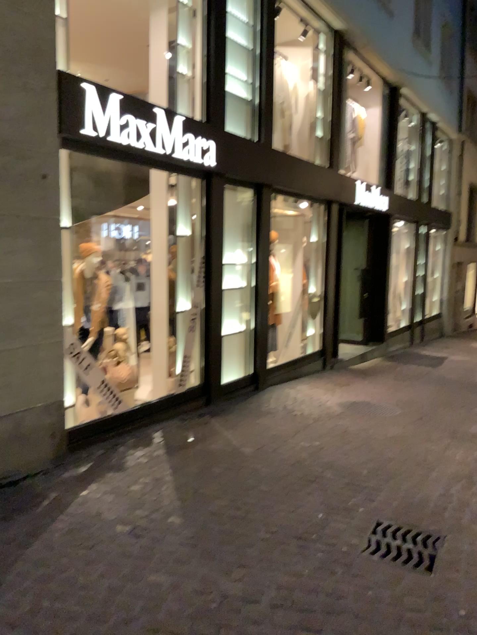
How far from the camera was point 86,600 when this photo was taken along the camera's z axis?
226 cm

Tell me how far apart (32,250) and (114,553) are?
204 centimetres

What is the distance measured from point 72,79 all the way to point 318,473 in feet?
11.0

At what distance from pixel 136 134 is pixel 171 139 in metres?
0.47

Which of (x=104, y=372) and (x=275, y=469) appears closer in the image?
(x=275, y=469)

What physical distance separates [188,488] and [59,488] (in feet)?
2.70

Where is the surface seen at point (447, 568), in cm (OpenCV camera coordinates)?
(106, 130, 267)

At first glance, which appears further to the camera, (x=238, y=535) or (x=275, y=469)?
(x=275, y=469)

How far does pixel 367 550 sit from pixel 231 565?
0.75 meters

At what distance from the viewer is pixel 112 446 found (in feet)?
13.8

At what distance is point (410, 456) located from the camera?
4.29m

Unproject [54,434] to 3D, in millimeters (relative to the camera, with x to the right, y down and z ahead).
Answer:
(-1336, 904, 3859)

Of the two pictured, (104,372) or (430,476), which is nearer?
(430,476)

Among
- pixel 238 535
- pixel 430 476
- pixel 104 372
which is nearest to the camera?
pixel 238 535

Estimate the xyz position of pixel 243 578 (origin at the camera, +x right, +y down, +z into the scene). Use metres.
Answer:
(0.03, 1.26, 2.47)

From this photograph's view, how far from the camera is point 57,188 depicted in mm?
3766

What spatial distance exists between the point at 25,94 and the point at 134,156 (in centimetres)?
109

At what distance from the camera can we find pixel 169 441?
4.40 metres

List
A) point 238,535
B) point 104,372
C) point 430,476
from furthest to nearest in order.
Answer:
point 104,372
point 430,476
point 238,535

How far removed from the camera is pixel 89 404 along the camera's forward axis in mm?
4422

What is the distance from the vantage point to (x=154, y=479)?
361 centimetres

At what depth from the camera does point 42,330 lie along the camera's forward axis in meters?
3.71

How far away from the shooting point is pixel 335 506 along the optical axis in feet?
10.9
